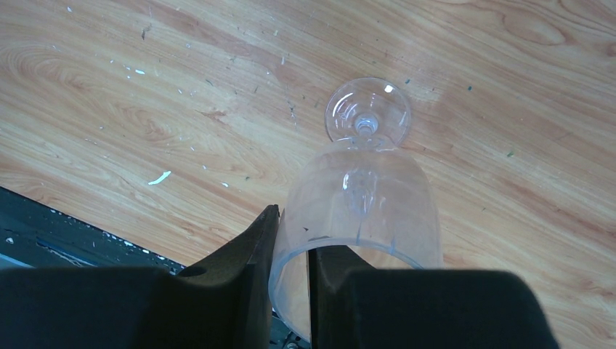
Relative to the camera, the spot at pixel (120,149) sits at a depth of thirty-one centimetres.
Relative to the camera, the spot at pixel (337,53) sits at a depth of twenty-four centimetres.
Relative to the camera, the spot at pixel (586,257) sits at a depth of twenty-eight centimetres.
Relative to the camera, the spot at pixel (296,91) sits at a depth of twenty-five centimetres.
Relative to the camera, the spot at pixel (401,89) sits at a depth of twenty-four centimetres.
Relative to the camera, the spot at pixel (109,41) sits at a depth of twenty-six centimetres.
distance from the spot at pixel (401,89) to the spot at pixel (586,257) is roughly twenty-three centimetres
